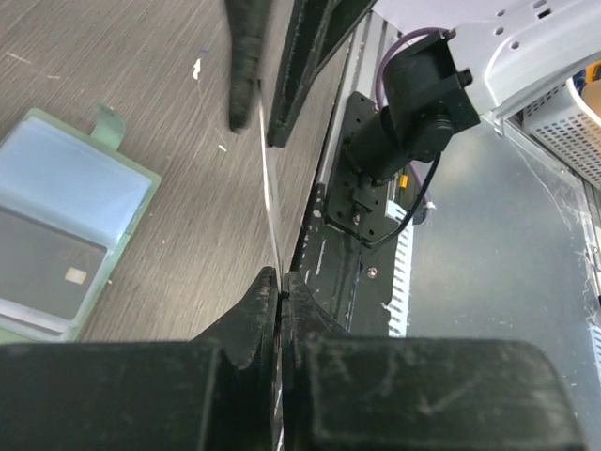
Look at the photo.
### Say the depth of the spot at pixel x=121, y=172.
approximately 11.8 inches

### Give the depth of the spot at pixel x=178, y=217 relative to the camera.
approximately 12.6 inches

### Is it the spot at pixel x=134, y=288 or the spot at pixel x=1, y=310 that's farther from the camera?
the spot at pixel x=134, y=288

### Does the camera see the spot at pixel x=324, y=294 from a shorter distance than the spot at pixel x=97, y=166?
no

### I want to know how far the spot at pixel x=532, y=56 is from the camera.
approximately 12.3 inches

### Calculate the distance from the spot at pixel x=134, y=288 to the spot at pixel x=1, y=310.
approximately 3.1 inches

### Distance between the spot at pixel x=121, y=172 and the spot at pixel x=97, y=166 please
approximately 0.7 inches

